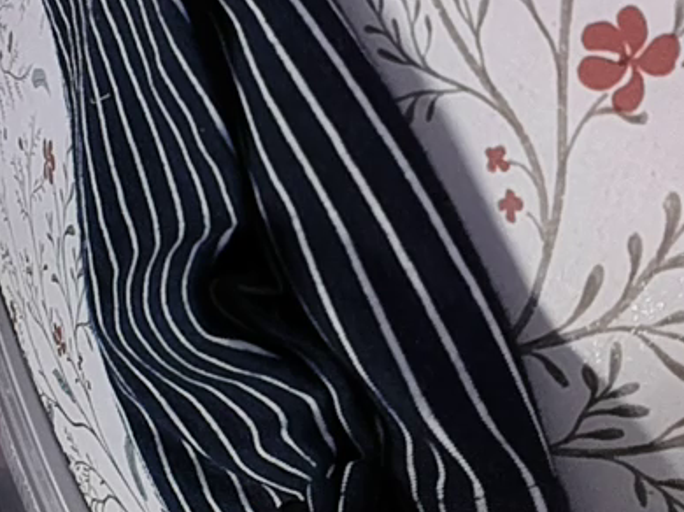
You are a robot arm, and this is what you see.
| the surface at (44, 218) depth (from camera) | 23.3 centimeters |
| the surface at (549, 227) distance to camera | 7.4 centimeters |
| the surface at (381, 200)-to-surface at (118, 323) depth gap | 7.0 centimeters |
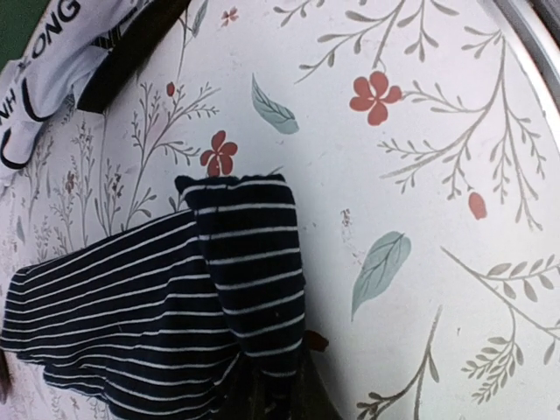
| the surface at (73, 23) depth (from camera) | 12.8 centimeters |
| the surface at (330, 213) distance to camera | 9.7 centimeters |
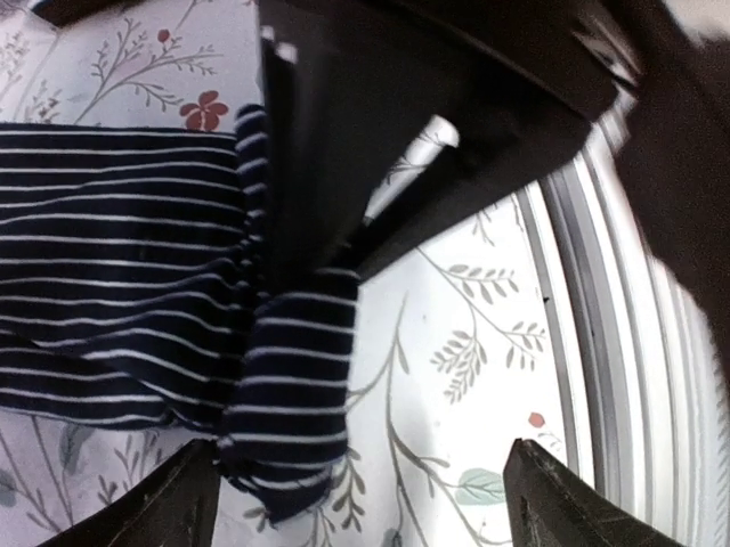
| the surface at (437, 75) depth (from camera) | 4.6 centimeters |
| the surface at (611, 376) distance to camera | 15.4 centimeters |
